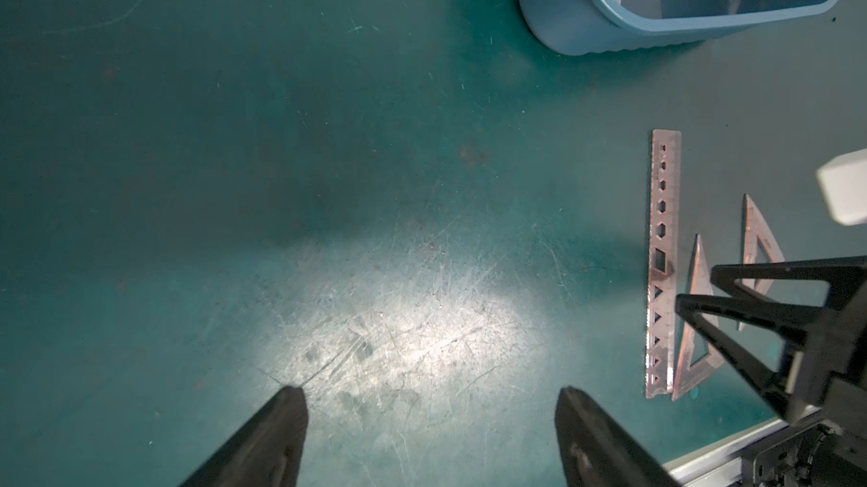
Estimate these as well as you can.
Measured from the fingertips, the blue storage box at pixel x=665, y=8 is 0.322 m away.
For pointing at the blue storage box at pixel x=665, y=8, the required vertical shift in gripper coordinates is up.
